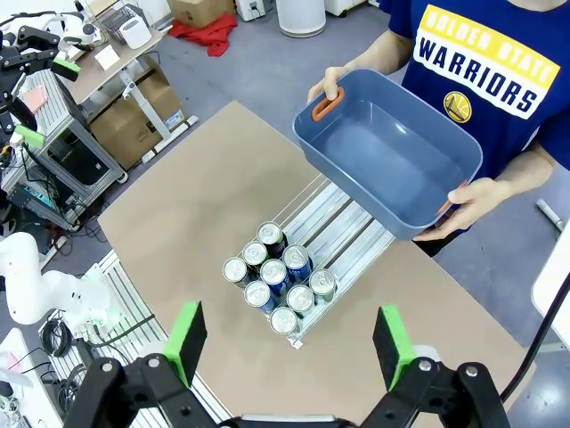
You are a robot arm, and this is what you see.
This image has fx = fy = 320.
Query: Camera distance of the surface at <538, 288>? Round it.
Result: 65 centimetres.
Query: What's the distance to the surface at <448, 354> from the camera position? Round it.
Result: 63 centimetres.
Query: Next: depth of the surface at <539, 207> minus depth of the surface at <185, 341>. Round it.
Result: 147 centimetres.
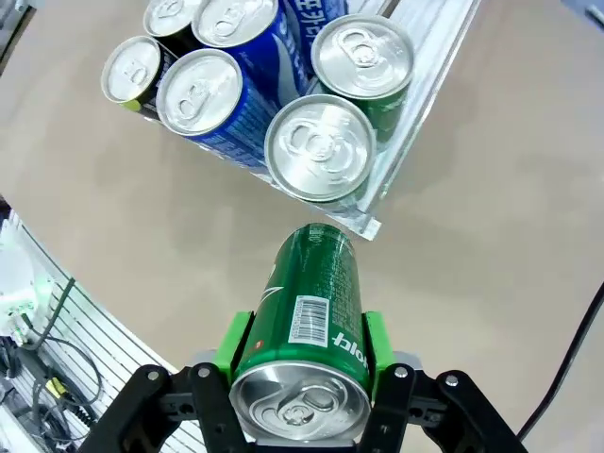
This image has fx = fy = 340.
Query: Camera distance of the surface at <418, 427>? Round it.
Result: 29 centimetres.
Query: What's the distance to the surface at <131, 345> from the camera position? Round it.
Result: 49 centimetres.
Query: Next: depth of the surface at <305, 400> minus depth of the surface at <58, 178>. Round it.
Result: -27 centimetres.
